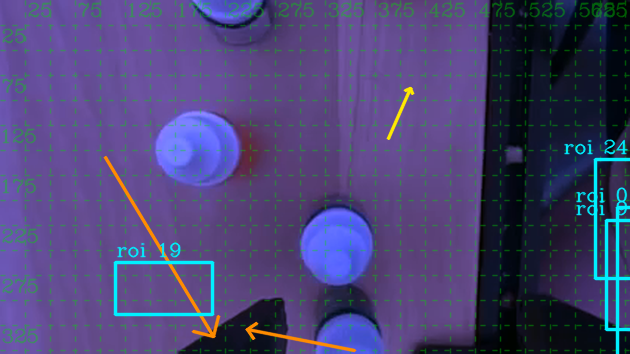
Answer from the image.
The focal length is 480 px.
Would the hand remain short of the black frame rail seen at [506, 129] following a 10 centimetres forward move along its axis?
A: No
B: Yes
A

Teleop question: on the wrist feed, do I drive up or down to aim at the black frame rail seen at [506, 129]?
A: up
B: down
A

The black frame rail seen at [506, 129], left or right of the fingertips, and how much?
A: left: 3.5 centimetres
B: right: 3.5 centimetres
B

